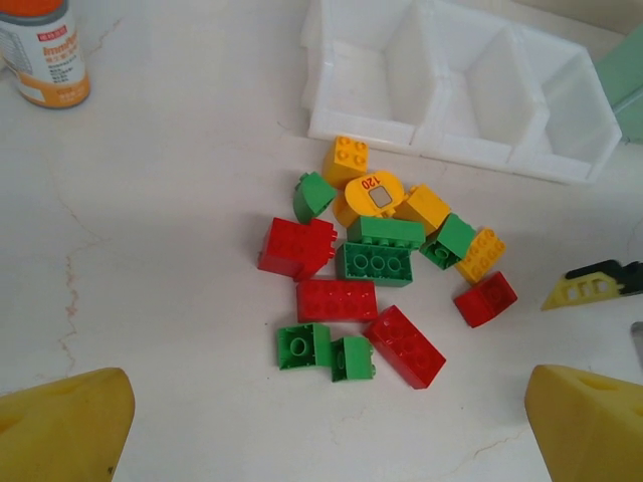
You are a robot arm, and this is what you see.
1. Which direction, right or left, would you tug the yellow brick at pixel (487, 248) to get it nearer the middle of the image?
left
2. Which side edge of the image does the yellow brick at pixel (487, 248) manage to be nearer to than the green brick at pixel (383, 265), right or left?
right
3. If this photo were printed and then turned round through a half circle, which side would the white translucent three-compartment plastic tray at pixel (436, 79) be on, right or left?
left
